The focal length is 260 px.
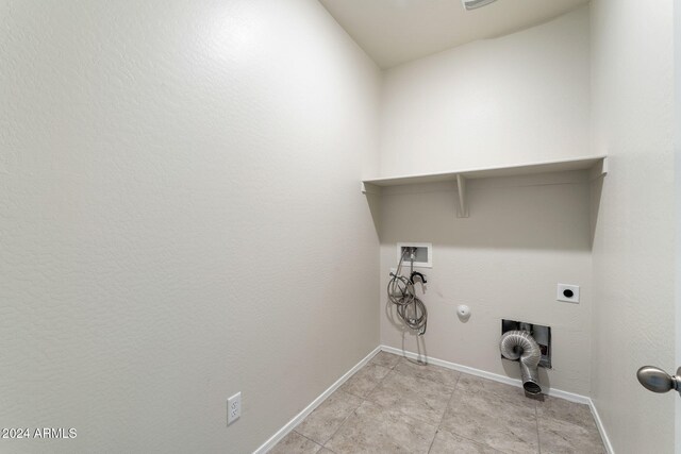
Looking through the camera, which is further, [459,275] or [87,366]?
[459,275]

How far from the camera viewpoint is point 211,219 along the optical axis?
3.81 feet

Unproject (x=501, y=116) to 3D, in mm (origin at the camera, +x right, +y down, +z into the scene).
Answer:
(1246, -856, 2047)

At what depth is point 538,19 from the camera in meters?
1.90

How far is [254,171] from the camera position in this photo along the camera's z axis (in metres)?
1.35

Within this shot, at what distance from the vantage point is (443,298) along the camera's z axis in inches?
89.6

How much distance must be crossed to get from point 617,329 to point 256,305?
1.78 meters

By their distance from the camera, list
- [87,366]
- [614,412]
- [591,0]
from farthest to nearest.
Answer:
[591,0] → [614,412] → [87,366]

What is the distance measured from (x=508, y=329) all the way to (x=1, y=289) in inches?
103

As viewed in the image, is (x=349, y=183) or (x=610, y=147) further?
(x=349, y=183)

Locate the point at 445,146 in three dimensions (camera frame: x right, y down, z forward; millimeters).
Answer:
(894, -690, 2258)

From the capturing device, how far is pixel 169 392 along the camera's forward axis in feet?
3.38

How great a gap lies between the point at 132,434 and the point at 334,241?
1.37 metres

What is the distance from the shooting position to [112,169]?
872mm

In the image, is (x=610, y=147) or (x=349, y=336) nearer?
(x=610, y=147)

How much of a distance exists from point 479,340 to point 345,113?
82.6 inches

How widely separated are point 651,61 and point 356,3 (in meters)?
1.61

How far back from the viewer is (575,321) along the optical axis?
1.82m

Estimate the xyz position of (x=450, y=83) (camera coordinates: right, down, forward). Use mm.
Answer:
(929, -1212, 2234)

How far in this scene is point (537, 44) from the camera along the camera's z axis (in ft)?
6.33

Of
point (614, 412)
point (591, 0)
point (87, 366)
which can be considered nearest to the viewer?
point (87, 366)

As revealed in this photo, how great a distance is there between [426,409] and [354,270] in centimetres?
105

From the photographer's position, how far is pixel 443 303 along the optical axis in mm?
2275
